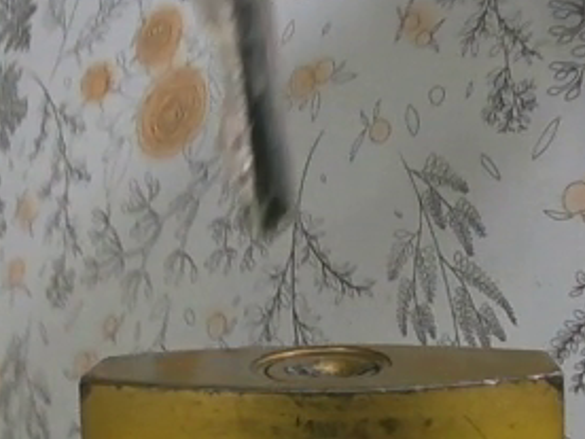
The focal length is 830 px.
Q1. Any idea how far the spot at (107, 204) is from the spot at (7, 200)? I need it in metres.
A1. Roughly 0.071 metres.

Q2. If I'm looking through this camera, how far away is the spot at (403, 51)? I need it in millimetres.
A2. About 282 millimetres from the camera.

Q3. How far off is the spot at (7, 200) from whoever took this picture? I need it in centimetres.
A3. Close to 39.2 centimetres.

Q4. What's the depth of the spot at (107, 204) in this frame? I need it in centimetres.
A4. Estimated at 34.9 centimetres.

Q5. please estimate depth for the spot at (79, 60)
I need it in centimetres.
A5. Around 39.0 centimetres.

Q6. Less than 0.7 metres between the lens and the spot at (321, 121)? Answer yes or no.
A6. Yes

